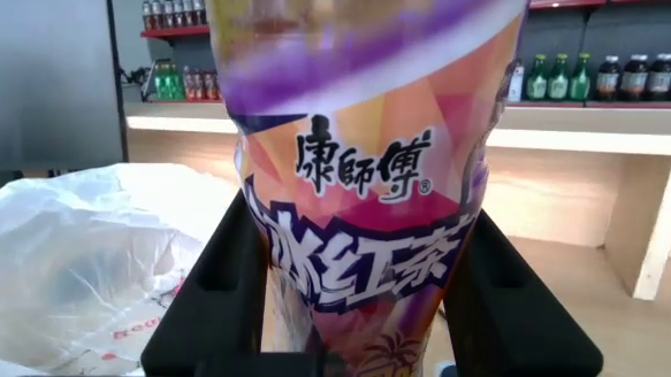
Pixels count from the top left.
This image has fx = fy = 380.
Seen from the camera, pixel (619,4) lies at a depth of 149.7 cm.
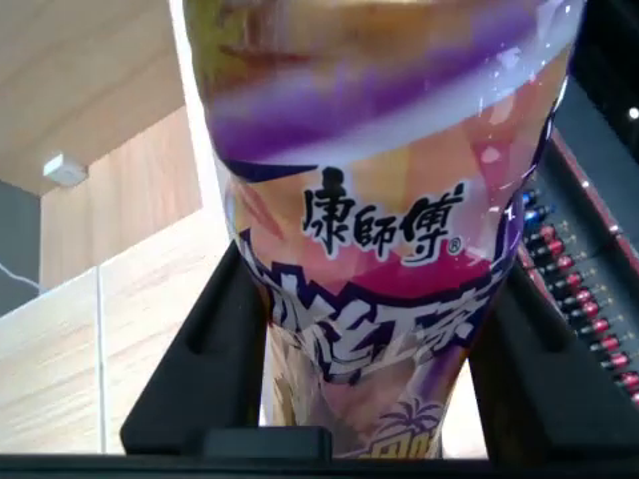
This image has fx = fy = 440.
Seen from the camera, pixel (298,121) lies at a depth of 6.1 cm.
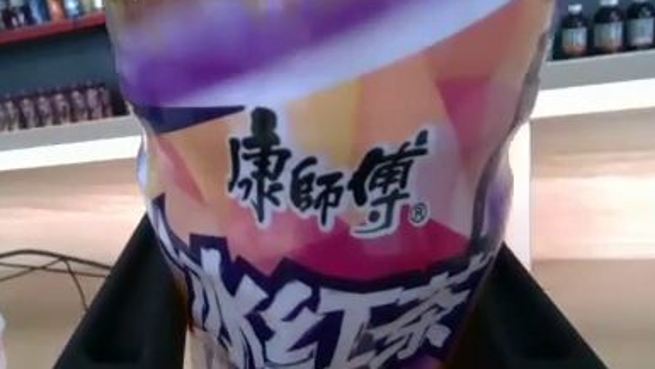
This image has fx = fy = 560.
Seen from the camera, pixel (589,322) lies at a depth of 42.0 cm.
